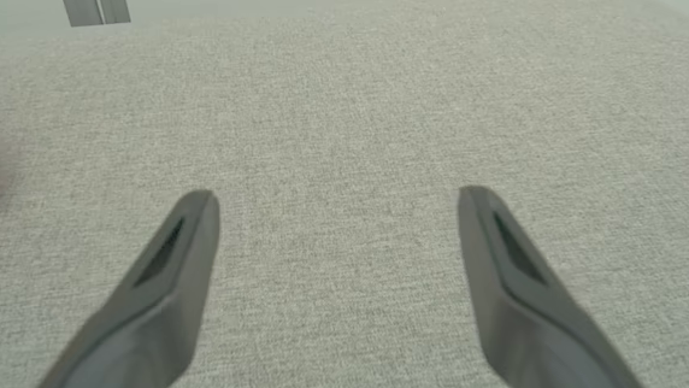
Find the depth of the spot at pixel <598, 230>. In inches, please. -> 10.2 in
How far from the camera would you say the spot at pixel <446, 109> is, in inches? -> 12.8 in
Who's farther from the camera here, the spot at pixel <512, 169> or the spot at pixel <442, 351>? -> The spot at pixel <512, 169>
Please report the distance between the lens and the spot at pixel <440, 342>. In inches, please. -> 8.5 in
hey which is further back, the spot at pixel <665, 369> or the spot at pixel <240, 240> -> The spot at pixel <240, 240>
